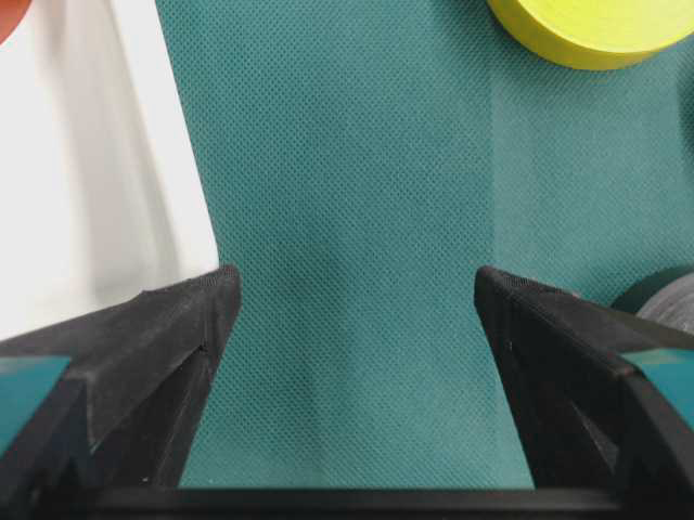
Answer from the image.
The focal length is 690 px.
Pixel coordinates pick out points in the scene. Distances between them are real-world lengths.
### The spot at pixel x=341, y=29 to the spot at pixel x=123, y=248, how far?
Just about 3.6 inches.

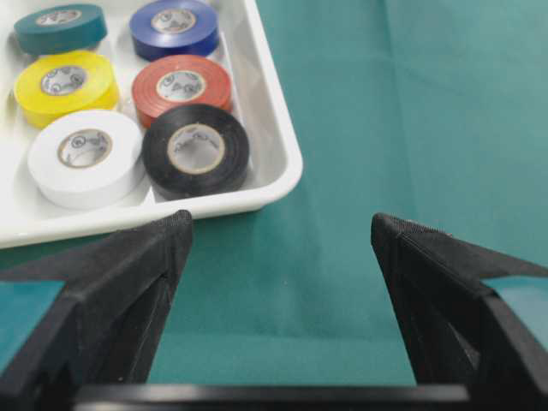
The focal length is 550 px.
### The spot at pixel x=223, y=136 to the spot at pixel x=432, y=21, how far?
Just about 10.1 inches.

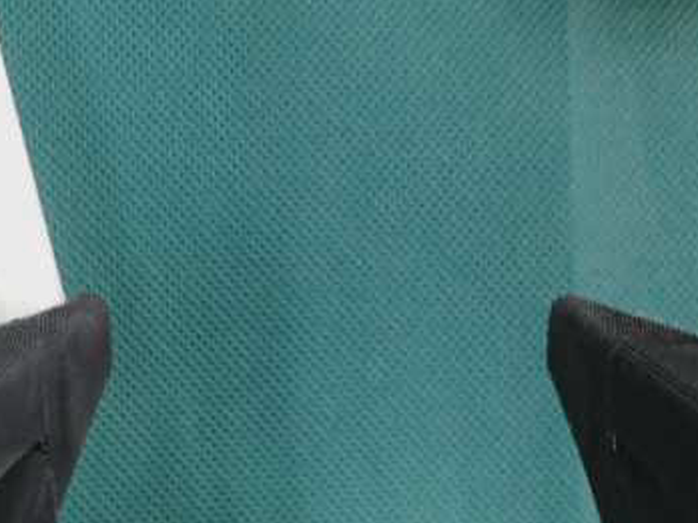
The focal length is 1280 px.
### The spot at pixel x=684, y=65 to the spot at pixel x=291, y=265, how far?
Just about 2.9 inches.

